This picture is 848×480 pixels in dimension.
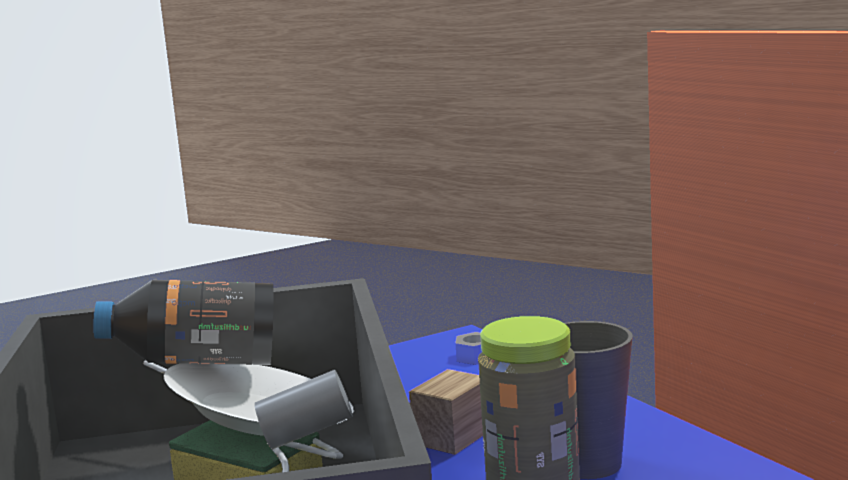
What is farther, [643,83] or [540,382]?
[643,83]

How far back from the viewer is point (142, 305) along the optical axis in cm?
84.0

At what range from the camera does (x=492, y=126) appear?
492.7 cm

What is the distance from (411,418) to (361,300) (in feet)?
0.87

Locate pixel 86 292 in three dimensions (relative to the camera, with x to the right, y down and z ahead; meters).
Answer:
(-1.593, 0.248, 5.010)

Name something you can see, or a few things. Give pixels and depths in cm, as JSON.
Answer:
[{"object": "sponge", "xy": [234, 454], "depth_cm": 80.5}, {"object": "cylinder", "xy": [303, 409], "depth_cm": 73.8}]

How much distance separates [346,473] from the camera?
58.5cm

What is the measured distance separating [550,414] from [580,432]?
80 mm

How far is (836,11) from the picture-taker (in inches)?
153.83

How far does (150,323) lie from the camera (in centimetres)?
83.4

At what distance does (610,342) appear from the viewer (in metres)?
0.84

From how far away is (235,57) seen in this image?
5.83m

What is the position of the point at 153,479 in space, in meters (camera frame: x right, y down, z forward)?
(-0.220, 0.195, 0.865)

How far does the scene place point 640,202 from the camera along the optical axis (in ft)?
14.97

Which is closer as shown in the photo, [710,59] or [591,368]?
[591,368]

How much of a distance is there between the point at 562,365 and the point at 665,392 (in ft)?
2.20

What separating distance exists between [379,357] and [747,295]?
59.1 centimetres

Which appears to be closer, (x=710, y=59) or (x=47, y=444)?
(x=47, y=444)
